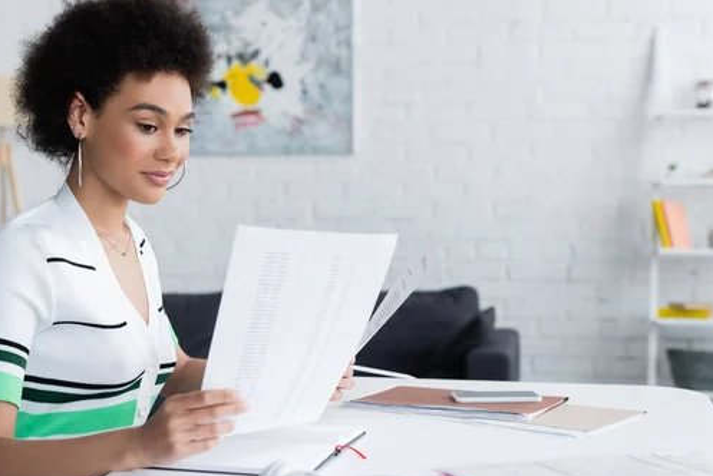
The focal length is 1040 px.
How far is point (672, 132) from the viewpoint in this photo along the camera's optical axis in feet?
14.0

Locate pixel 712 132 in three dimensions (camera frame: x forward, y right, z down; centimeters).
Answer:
(425, 145, -43)

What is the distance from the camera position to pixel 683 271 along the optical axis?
4284 mm

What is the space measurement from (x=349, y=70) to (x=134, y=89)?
296cm

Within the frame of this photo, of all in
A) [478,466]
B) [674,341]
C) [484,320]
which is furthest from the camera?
[674,341]

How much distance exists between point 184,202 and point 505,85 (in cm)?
147

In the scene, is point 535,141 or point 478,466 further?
point 535,141

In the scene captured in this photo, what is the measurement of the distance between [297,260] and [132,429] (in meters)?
0.27

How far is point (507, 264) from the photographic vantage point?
4343mm

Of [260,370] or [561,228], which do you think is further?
[561,228]

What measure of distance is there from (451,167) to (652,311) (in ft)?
3.30

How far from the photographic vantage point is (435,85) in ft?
14.4

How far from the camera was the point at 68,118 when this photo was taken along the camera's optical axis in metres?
1.56

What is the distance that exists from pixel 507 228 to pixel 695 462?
329cm

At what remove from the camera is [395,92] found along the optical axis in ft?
14.5

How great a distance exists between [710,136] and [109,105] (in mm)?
3283

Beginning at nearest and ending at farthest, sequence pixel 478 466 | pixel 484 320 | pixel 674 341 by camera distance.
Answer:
pixel 478 466 → pixel 484 320 → pixel 674 341

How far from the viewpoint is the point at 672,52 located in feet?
13.9

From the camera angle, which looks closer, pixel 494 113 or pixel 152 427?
pixel 152 427

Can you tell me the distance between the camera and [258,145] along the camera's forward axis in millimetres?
4478

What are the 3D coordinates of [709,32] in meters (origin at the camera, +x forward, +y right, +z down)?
(4.22, 1.42, -0.83)

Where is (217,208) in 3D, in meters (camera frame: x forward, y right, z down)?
(4.53, -0.61, -0.13)

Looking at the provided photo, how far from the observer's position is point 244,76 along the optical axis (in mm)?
4458
